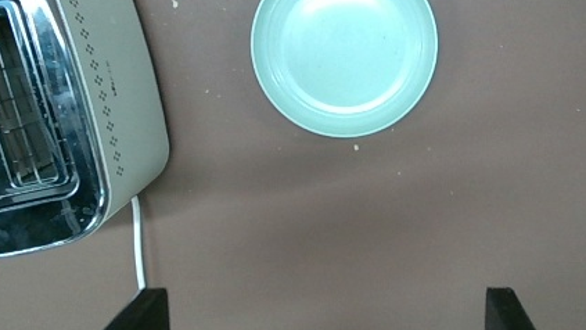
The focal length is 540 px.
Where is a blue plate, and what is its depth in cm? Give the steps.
Position in the image: (345, 42)
Edge pixels: (251, 43), (437, 43)
Size in pixels = 437 - 251 = 186 px
Actual size ~ 19.8 cm
Depth = focal length * actual size / size in pixels = 540 * 19.8 / 186 = 57.5 cm
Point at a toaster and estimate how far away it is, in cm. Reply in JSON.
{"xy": [36, 24], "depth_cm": 40.2}
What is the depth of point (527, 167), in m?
0.626
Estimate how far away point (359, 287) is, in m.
0.639
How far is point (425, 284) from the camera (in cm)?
64.2
